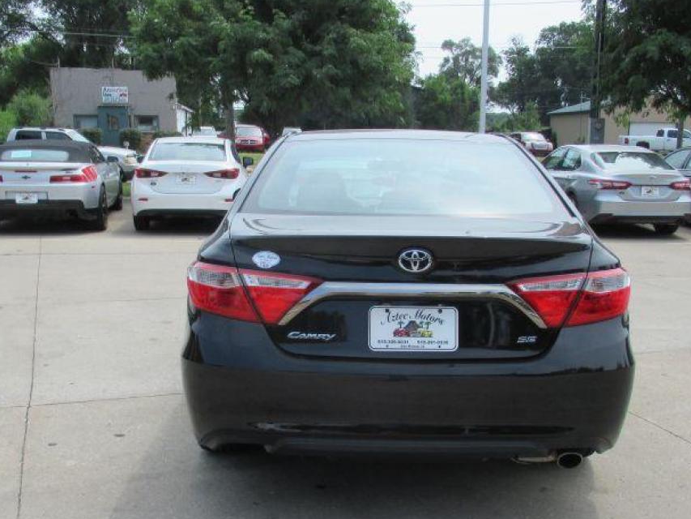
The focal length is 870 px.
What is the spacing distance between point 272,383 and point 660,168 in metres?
11.8

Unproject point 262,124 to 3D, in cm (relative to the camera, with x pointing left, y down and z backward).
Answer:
(201, -324, -2123)

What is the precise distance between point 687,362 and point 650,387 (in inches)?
31.8

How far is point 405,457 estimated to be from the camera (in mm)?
3133

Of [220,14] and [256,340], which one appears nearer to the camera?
[256,340]

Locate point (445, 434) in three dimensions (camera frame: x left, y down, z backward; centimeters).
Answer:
(-36, 63, -309)

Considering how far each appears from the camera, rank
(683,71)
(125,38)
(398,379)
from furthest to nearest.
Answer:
(125,38)
(683,71)
(398,379)

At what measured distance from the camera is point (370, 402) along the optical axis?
3.05 meters

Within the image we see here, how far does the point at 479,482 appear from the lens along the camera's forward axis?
3.88 metres

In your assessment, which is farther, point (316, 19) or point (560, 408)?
point (316, 19)

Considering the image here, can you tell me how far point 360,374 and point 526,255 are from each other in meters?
0.74

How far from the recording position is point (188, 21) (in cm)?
1975

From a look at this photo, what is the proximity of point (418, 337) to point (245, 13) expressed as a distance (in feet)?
55.2

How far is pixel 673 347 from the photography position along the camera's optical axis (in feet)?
21.1

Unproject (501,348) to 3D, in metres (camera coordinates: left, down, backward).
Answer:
(-0.56, 0.32, -3.10)

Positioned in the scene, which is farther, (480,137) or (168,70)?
(168,70)

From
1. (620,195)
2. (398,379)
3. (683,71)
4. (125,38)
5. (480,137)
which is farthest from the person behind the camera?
(125,38)

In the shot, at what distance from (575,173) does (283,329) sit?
1170 cm

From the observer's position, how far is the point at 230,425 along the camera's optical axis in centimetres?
319

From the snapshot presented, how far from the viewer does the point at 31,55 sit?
2352 inches

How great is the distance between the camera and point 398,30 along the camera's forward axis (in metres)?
22.1

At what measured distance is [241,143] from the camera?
4472cm

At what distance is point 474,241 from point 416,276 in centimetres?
24
